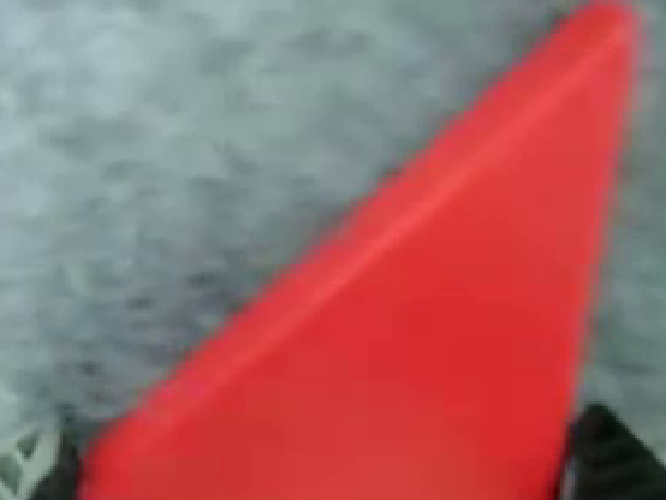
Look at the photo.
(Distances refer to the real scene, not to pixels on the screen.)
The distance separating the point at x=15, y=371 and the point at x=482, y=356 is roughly 0.040 metres.
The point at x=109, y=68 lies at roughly 0.080 metres from the camera.
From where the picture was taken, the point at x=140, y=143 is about 0.084 metres away.
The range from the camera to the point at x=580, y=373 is 0.099 metres.
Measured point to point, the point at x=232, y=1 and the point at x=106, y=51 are 0.010 metres apart.
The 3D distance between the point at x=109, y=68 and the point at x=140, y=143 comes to 0.006 metres.
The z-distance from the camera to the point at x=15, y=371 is 0.094 metres.
